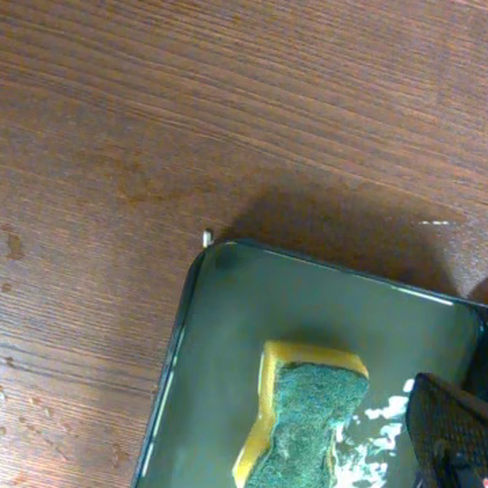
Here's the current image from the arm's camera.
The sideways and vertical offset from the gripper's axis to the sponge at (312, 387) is 6.5 cm right and 10.3 cm down.
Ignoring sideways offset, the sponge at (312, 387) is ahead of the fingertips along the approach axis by 11.1 cm.
